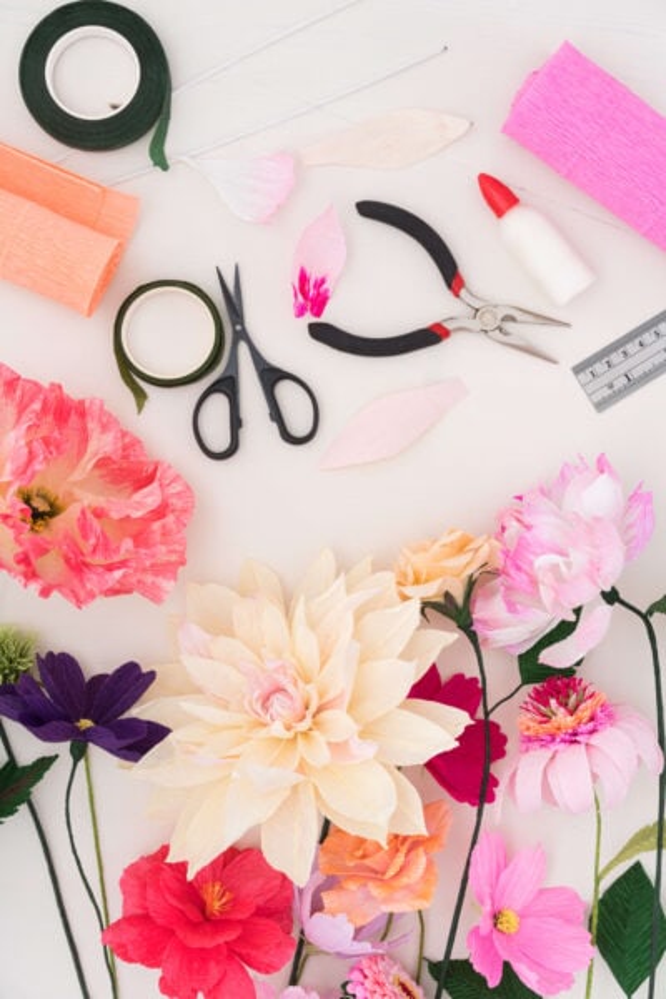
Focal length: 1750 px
Figure out the length of the glue bottle near column 536, row 243. A rough figure will do. -> 0.08 metres
The roll of dark green tape near column 145, row 373 less wide than 0.1 metres? -> yes
how wide would u say the cream dahlia flower near column 298, row 715 is
A rough figure will do. -> 0.17 metres
Does a 0.06 metres opening suffice to grasp the glue bottle near column 536, row 243 across its width? -> yes
